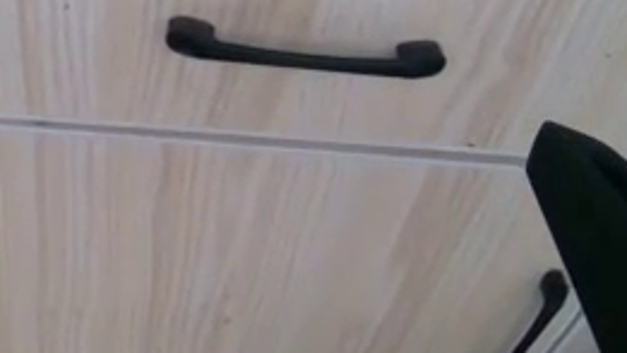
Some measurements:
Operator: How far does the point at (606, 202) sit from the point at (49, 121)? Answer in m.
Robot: Roughly 0.341 metres.
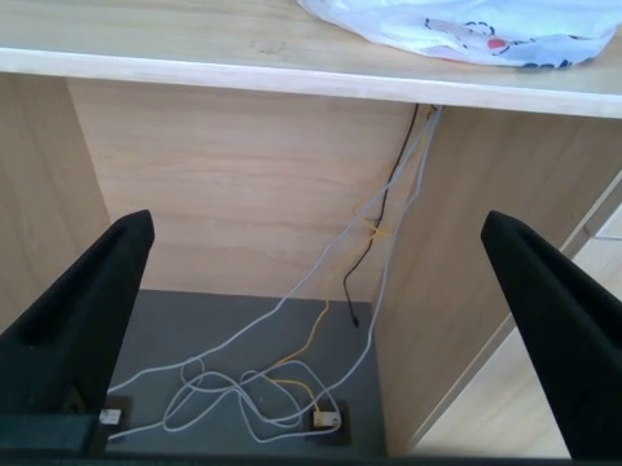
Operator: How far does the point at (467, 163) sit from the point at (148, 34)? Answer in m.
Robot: Roughly 0.534 metres.
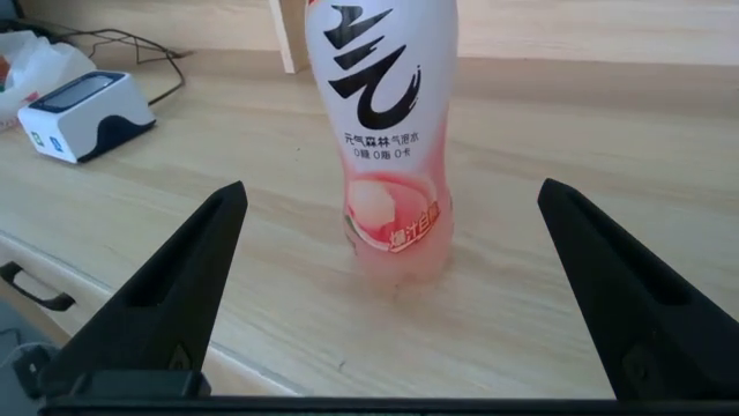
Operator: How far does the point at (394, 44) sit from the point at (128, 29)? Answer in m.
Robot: Roughly 0.964 metres.
